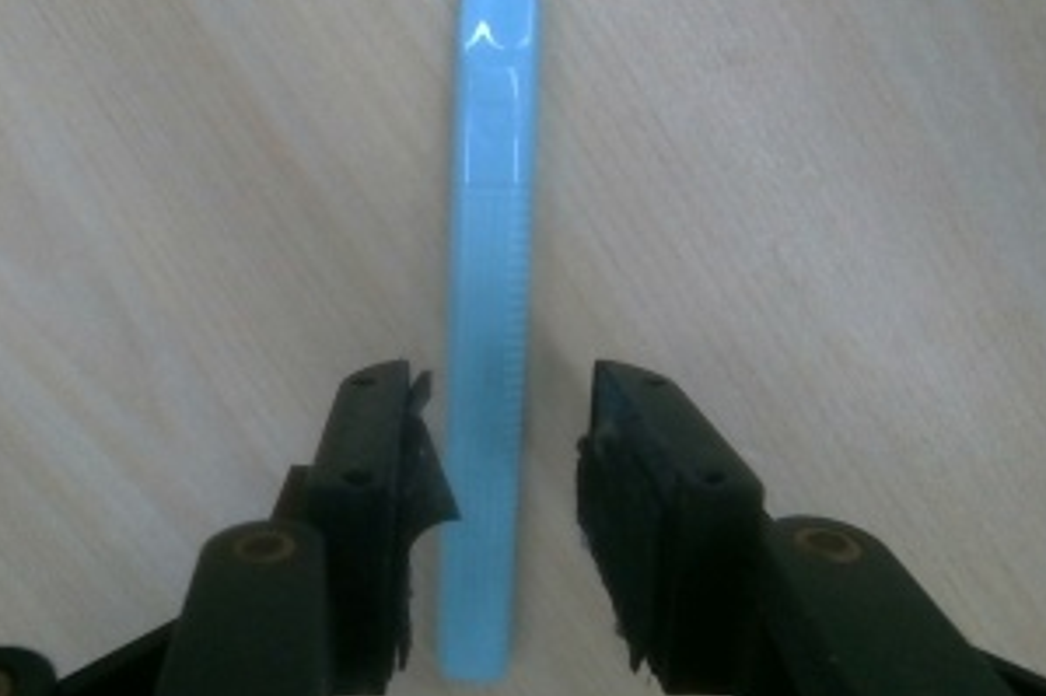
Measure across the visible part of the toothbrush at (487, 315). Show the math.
Actual size ≈ 1.3 cm
Edge pixels: (449, 314), (526, 317)
Size in pixels = √((526 - 449)² + (317 - 314)²) = 77 px
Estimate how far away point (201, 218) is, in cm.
13.1
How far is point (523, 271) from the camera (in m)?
0.123
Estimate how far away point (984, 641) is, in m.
0.140
